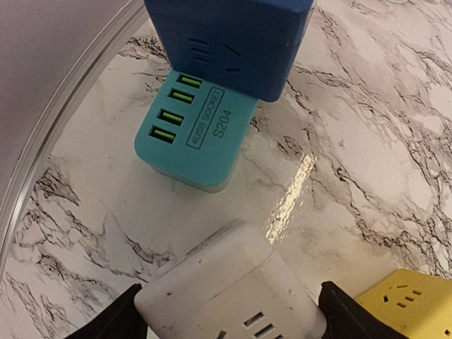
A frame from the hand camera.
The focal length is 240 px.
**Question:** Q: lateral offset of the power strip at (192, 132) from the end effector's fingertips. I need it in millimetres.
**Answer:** 19 mm to the left

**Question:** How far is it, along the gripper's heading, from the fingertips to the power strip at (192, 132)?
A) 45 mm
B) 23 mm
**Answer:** A

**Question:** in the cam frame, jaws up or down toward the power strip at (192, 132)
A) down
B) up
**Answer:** B

